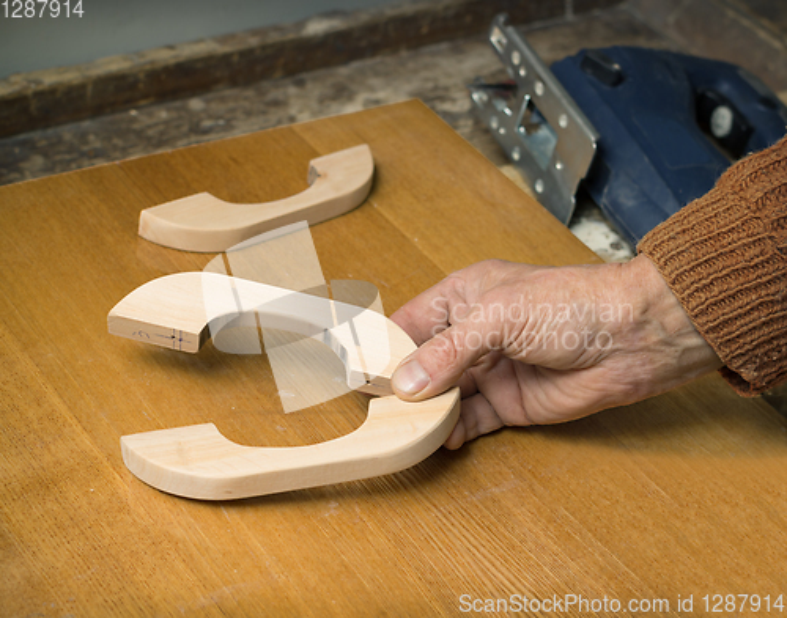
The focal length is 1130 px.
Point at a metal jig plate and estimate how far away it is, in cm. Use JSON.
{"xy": [535, 121], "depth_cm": 74.4}
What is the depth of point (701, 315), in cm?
51.7
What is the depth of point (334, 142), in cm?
70.3
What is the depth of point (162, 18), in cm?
84.2
